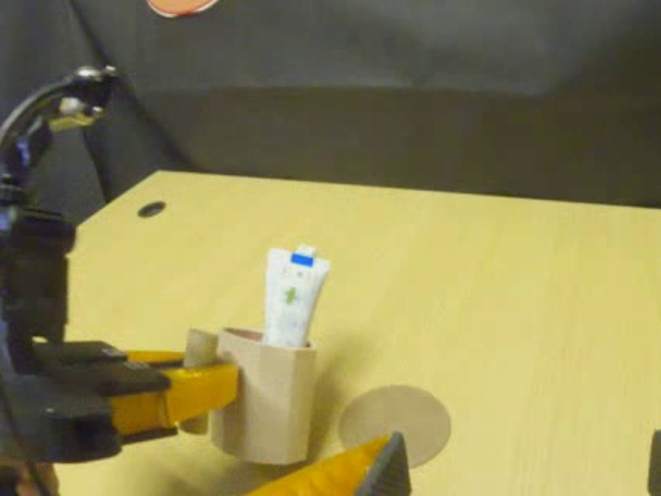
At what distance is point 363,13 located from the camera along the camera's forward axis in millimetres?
626

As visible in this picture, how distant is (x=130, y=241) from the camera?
760 mm

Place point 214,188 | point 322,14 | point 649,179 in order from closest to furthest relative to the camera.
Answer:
1. point 649,179
2. point 322,14
3. point 214,188

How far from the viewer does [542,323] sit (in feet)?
1.45

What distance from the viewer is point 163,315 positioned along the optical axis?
0.57 meters

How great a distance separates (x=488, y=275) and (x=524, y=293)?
54mm

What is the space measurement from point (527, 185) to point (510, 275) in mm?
193

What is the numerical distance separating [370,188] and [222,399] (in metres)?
0.53

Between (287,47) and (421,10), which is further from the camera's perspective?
(287,47)

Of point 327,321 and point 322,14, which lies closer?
point 327,321

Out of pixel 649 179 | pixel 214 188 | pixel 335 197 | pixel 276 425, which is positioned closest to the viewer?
pixel 276 425

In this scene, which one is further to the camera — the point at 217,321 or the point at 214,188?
the point at 214,188

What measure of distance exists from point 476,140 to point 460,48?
14.4 cm

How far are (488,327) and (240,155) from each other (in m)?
0.59

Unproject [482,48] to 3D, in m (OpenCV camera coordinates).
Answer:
(0.173, -0.284, 0.556)

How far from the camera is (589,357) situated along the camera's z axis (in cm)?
38.8

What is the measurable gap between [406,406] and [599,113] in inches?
17.55

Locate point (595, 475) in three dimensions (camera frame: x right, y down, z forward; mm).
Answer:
(171, 192, 288)

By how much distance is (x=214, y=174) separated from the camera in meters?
0.94

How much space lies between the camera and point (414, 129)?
0.68 m

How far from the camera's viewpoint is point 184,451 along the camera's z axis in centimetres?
39.5

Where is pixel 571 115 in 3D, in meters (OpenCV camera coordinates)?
(0.289, -0.189, 0.540)

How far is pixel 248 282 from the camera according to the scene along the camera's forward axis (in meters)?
0.60
